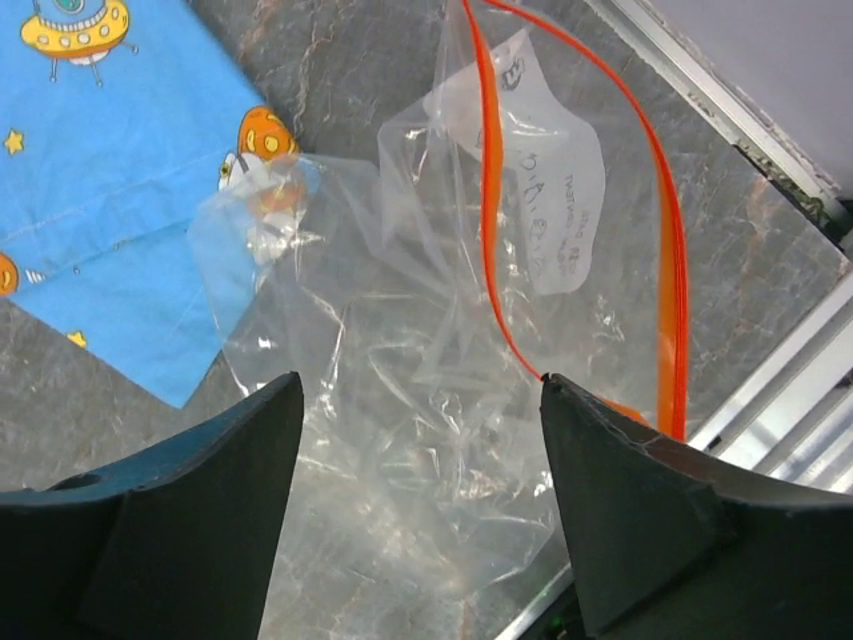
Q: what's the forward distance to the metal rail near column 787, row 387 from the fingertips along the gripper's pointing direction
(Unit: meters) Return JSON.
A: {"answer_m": 0.073}
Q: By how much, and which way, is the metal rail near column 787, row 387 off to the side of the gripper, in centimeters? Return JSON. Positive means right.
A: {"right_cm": 20.7}
